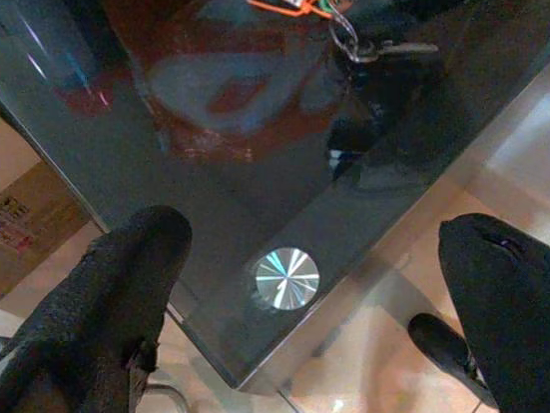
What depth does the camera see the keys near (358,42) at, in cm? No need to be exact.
around 25 centimeters

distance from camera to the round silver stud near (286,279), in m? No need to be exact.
around 0.19 meters

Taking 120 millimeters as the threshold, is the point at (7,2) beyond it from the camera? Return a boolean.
true

